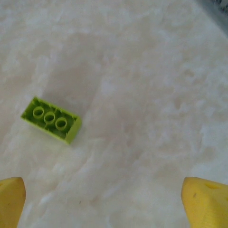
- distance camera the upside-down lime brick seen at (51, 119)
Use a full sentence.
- Judging by eye, the upside-down lime brick seen at (51, 119) is 22 centimetres from the camera.
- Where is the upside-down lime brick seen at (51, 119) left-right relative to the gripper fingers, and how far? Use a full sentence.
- Relative to the jaws, the side-to-side position of the upside-down lime brick seen at (51, 119) is 6 centimetres to the left.
